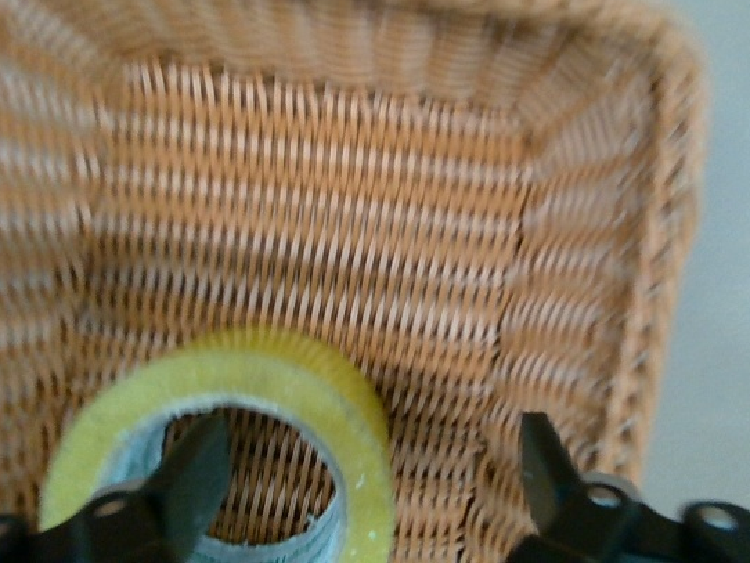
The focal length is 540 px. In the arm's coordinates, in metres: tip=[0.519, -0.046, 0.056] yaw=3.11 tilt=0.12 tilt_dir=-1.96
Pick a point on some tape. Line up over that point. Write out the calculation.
Tape: pixel (281, 375)
Spot straight below the gripper: (374, 401)
Offset right in the image ~ -0.029 m
Offset up in the image ~ 0.014 m
Image right, in the arm's axes = (cos(yaw), sin(yaw)) = (cos(3.11), sin(3.11)) = (-1.000, 0.032)
Image up, in the arm's axes = (-sin(yaw), cos(yaw)) = (-0.032, -1.000)
Move = offset right * image right + offset up * image up = -0.029 * (-1.000, 0.032) + 0.014 * (-0.032, -1.000) = (0.029, -0.015) m
Goal = tip + move = (0.519, -0.046) + (0.029, -0.015) = (0.548, -0.061) m
Length of the move = sqrt(0.029**2 + (-0.015)**2) = 0.033 m
Lined up before the move (within 0.02 m)? 0.033 >= 0.02, so no
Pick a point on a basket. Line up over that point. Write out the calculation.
Basket: pixel (419, 158)
Spot straight below the gripper: (374, 401)
Offset right in the image ~ 0.019 m
Offset up in the image ~ 0.090 m
Image right, in the arm's axes = (cos(yaw), sin(yaw)) = (cos(3.11), sin(3.11)) = (-1.000, 0.032)
Image up, in the arm's axes = (-sin(yaw), cos(yaw)) = (-0.032, -1.000)
Move = offset right * image right + offset up * image up = 0.019 * (-1.000, 0.032) + 0.090 * (-0.032, -1.000) = (-0.022, -0.089) m
Goal = tip + move = (0.519, -0.046) + (-0.022, -0.089) = (0.497, -0.135) m
Length of the move = sqrt((-0.022)**2 + (-0.089)**2) = 0.092 m
Lined up before the move (within 0.02 m)? 0.092 >= 0.02, so no
